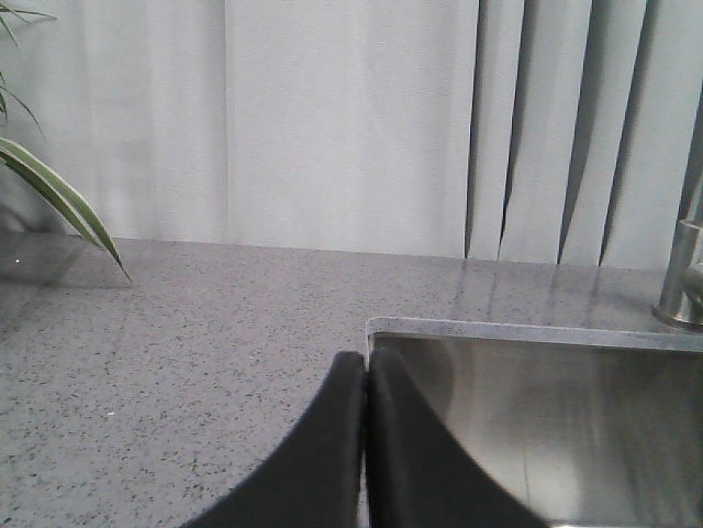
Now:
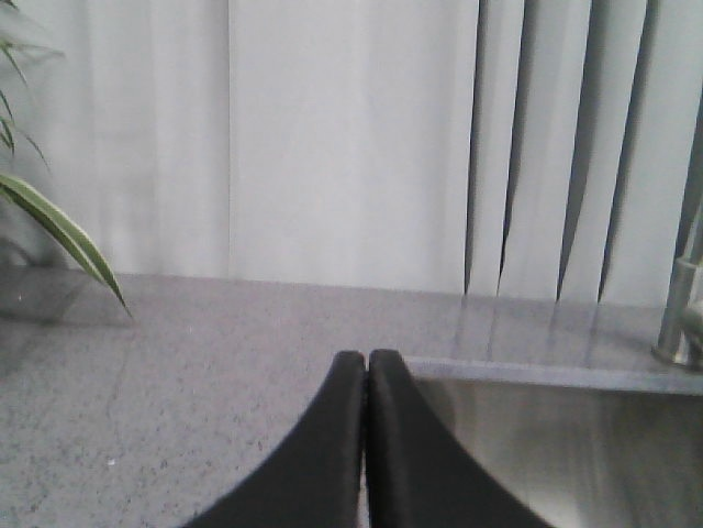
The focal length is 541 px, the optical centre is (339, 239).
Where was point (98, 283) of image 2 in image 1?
[96, 247]
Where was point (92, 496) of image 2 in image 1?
[92, 445]
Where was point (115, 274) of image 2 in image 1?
[113, 239]
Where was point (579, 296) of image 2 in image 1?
[580, 260]
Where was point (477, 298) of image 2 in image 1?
[477, 262]
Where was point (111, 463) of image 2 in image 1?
[110, 414]
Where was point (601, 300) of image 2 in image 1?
[602, 264]
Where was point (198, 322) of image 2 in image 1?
[197, 285]
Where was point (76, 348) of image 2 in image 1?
[74, 308]
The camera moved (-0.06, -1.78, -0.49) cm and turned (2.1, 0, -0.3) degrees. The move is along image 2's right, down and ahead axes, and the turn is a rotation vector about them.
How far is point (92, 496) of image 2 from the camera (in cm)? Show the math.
Same point in image 1: (92, 445)
Lens distortion: small
Corrected for the turn = (92, 445) rotated by (-2.1, 0, 0.3) degrees = (87, 467)
Disparity in y = 467 − 496 = -29 px
Pixels from centre = 467 − 239 = 228 px
Depth = (focal length × move down − pixels from centre × move ahead) ÷ disparity = (541 × (-1.78) − 228 × (-0.49)) ÷ (-29) = (-962.98 − (-111.72)) ÷ (-29) = -851.26 ÷ (-29) = 29.4 cm
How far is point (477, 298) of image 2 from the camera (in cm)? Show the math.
Same point in image 1: (477, 262)
Lens distortion: small
Corrected for the turn = (477, 262) rotated by (-2.1, 0, 0.3) degrees = (477, 283)
Disparity in y = 283 − 298 = -15 px
Pixels from centre = 283 − 239 = 44 px
Depth = (focal length × move down − pixels from centre × move ahead) ÷ disparity = (541 × (-1.78) − 44 × (-0.49)) ÷ (-15) = (-962.98 − (-21.56)) ÷ (-15) = -941.42 ÷ (-15) = 62.8 cm
